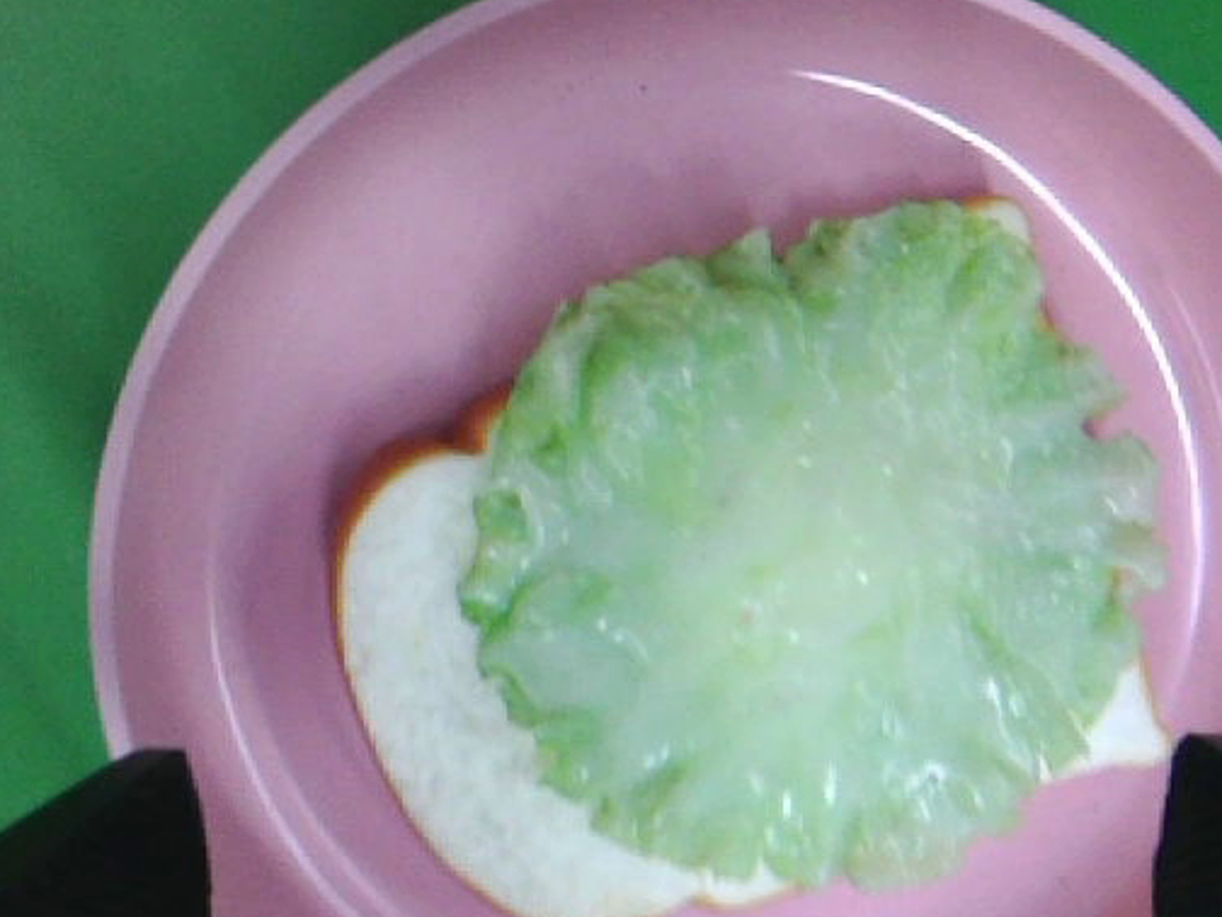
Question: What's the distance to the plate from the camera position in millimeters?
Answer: About 189 mm

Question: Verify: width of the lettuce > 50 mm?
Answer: Yes

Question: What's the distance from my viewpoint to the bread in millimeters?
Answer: About 194 mm

